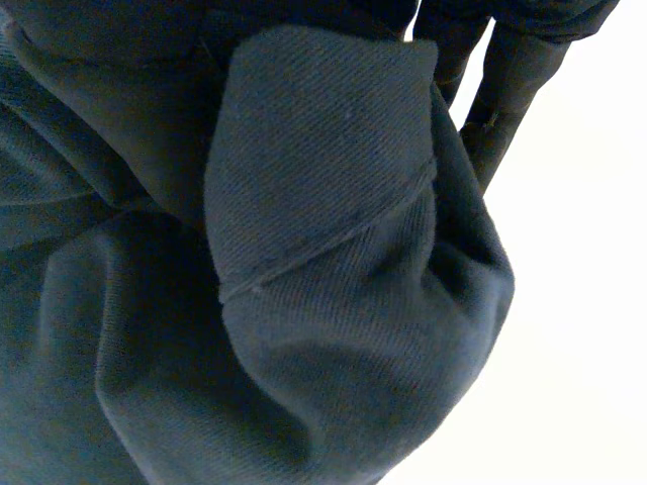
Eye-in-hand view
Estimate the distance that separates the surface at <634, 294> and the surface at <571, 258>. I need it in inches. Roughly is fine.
3

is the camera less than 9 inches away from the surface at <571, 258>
no

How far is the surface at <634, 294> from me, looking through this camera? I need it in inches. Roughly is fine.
18

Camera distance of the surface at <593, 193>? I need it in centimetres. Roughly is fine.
50

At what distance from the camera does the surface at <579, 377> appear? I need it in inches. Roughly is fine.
18

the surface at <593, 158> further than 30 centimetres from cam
yes

